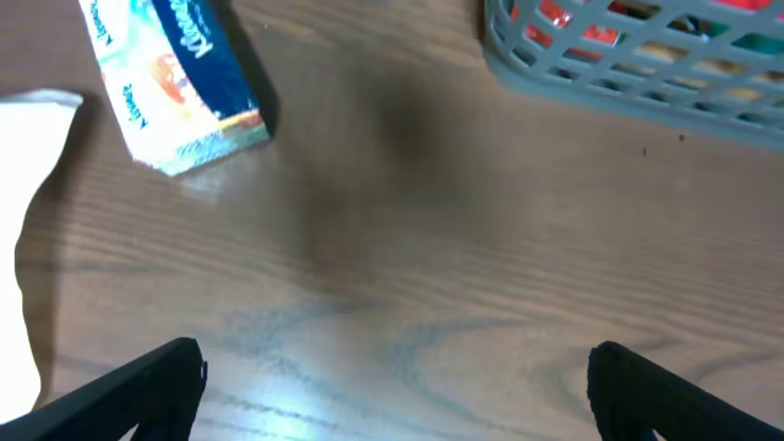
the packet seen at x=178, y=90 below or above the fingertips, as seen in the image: above
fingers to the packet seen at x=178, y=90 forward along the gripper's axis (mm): 163
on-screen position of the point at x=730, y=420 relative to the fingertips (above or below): below
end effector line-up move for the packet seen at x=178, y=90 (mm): left by 123, up by 40
